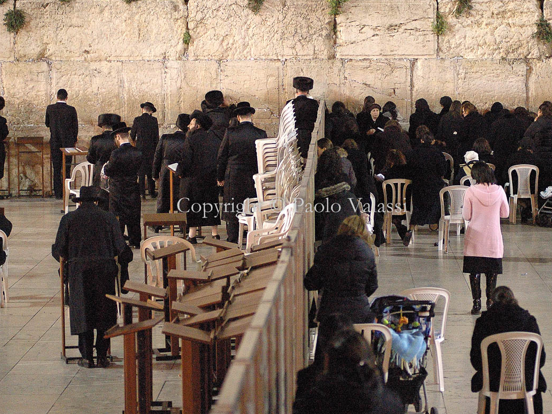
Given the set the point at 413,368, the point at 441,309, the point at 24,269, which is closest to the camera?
the point at 413,368

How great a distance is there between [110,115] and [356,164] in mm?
5218

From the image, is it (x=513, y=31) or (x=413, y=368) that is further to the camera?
(x=513, y=31)

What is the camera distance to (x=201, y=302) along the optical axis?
961 cm

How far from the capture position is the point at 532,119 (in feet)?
88.2

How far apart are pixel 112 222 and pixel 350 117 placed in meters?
10.8

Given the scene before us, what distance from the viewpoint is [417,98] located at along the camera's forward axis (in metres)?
30.3

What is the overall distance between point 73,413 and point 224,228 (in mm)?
13421

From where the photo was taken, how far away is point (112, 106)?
3078cm

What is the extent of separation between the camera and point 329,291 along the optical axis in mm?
10232

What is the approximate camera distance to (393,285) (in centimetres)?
1688

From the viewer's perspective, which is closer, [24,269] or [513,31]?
[24,269]

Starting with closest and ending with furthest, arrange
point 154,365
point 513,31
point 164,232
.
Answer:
point 154,365, point 164,232, point 513,31

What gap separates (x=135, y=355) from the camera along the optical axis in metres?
9.97

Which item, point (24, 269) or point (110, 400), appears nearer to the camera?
point (110, 400)

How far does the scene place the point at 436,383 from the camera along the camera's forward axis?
1145 cm

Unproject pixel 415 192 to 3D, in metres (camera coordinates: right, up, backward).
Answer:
(1.74, 0.18, -20.58)

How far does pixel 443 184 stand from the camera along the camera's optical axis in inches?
843

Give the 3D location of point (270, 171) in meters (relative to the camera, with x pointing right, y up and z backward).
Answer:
(-0.06, 0.41, -19.05)

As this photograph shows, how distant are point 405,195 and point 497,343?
37.4 feet

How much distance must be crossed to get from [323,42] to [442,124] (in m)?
4.08

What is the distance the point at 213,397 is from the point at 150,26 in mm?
19679

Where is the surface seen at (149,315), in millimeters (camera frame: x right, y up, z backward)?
(-878, -753, -11439)
